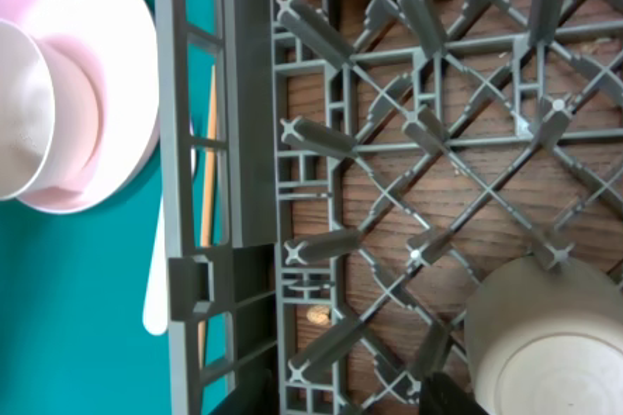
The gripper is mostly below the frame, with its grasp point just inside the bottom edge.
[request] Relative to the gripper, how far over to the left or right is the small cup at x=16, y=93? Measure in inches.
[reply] 10.2 in to the left
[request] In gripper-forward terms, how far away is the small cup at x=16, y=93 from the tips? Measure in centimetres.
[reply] 28.9 cm
